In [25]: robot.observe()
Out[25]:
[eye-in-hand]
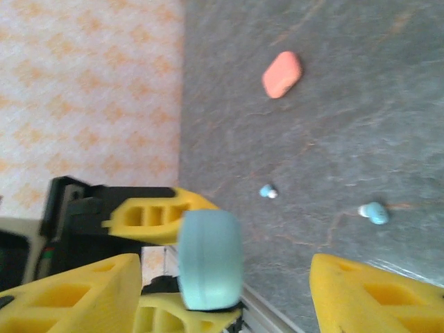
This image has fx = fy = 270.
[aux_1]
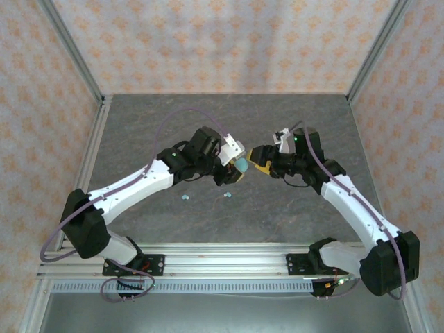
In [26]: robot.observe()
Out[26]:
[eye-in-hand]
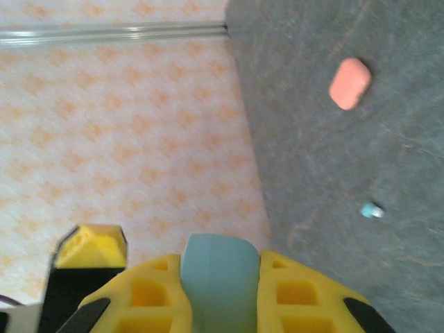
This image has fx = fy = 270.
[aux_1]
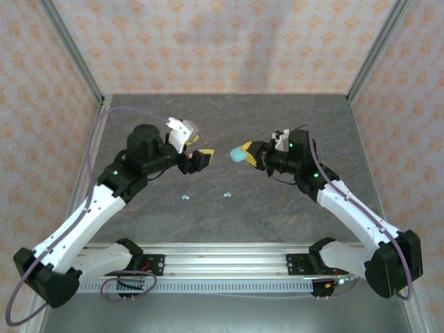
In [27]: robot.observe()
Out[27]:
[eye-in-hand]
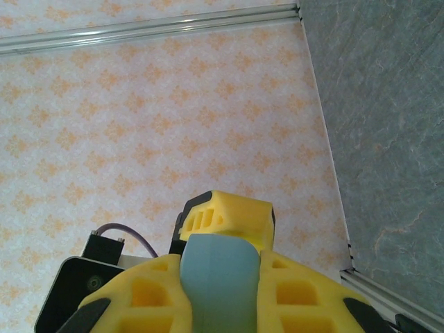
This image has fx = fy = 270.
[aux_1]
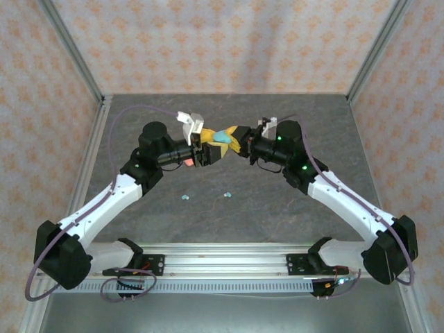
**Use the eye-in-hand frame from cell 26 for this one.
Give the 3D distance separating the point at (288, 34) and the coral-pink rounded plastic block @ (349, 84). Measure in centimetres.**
19.4cm

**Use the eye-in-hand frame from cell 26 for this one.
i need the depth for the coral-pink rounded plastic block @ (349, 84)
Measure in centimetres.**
33.2cm

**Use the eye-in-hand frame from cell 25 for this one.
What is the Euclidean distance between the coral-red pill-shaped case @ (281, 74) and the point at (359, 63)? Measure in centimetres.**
10.0cm

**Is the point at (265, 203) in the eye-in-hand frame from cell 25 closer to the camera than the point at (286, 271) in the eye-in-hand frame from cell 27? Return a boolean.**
false

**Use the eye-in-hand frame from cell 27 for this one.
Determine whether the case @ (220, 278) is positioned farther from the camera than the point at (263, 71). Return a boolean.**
false

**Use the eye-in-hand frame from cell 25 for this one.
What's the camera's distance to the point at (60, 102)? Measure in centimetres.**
65.4cm

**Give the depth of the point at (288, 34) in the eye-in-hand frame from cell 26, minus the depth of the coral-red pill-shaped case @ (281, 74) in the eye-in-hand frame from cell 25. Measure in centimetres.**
11.5cm

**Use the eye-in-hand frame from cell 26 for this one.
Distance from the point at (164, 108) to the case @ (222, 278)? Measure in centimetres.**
74.1cm

